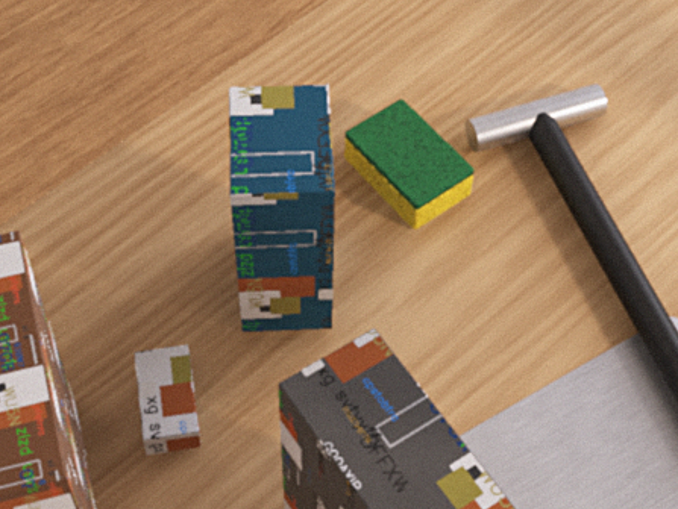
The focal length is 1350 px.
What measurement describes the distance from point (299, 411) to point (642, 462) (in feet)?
1.01

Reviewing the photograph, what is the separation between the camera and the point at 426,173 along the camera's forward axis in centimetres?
100.5

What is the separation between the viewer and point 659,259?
1005 mm

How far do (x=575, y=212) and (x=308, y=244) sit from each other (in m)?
0.24

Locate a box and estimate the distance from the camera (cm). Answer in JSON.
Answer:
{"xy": [282, 205], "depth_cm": 83.6}

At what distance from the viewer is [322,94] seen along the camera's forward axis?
869 mm

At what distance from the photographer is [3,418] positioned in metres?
0.69

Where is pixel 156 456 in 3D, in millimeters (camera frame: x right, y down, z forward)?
(-123, 137, 913)

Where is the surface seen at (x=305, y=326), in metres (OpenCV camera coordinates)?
(-0.024, 0.051, 0.963)

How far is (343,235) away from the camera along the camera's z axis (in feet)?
3.32

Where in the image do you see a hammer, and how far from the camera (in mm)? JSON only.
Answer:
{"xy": [613, 255], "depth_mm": 977}

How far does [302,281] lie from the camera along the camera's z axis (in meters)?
0.91

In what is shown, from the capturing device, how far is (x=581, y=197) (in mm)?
1004

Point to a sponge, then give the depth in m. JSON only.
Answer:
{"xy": [408, 162], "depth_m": 1.010}

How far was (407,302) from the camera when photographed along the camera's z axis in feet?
3.22
